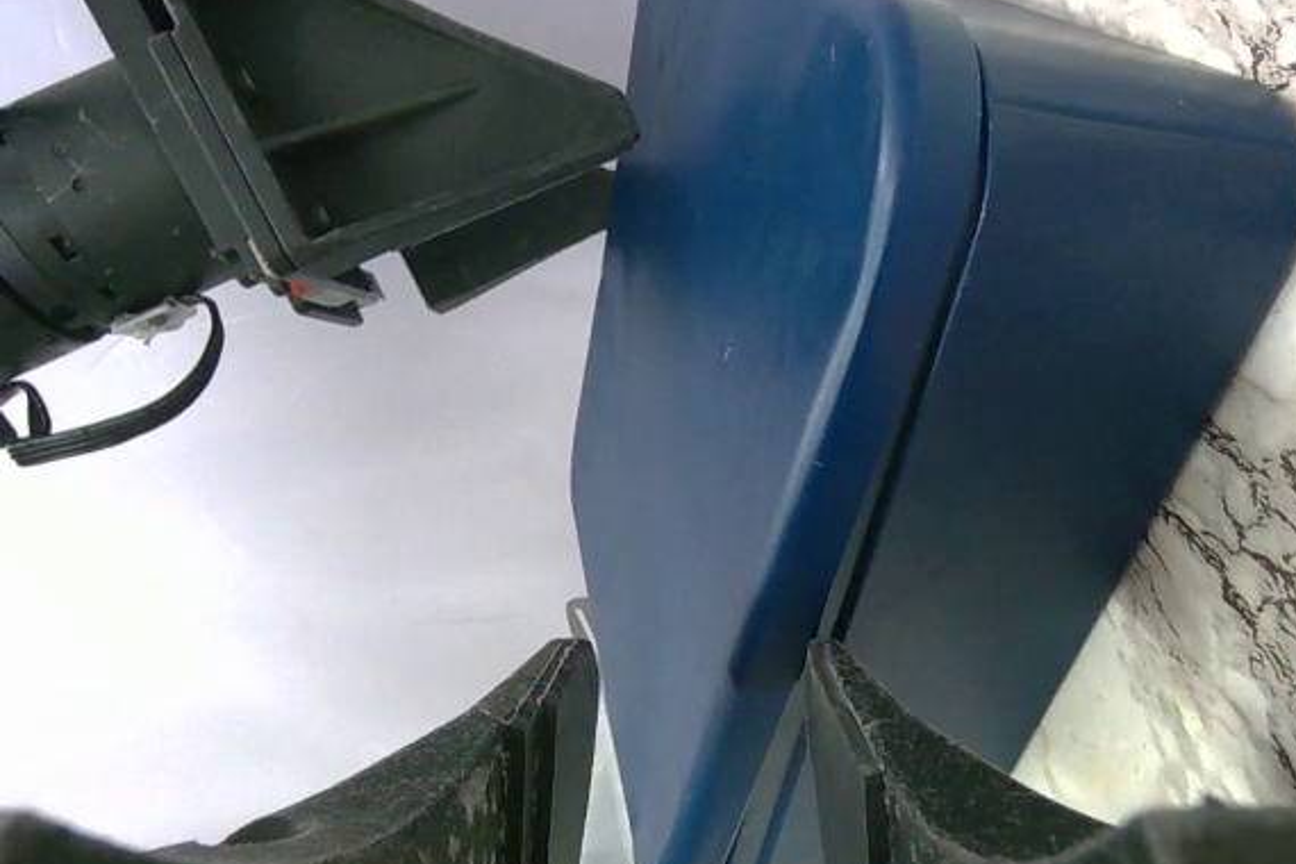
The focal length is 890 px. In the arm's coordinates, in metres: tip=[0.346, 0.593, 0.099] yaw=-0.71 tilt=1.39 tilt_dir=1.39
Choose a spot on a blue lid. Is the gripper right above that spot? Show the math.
Blue lid: pixel (801, 180)
Going straight down, the gripper lands at: (761, 656)
Error right in the picture ~ 0.031 m
Error up in the picture ~ 0.069 m
Picture right, in the arm's axes = (cos(yaw), sin(yaw)) = (cos(-0.71), sin(-0.71)) = (0.758, -0.652)
Picture up, in the arm's axes = (-sin(yaw), cos(yaw)) = (0.652, 0.758)
Move = error right * picture right + error up * picture up = 0.031 * (0.758, -0.652) + 0.069 * (0.652, 0.758) = (0.068, 0.032) m
Target = tip + move = (0.346, 0.593) + (0.068, 0.032) = (0.414, 0.625) m
Length of the move = sqrt(0.068**2 + 0.032**2) = 0.075 m
Lined up (within 0.02 m)? 0.075 >= 0.02, so no
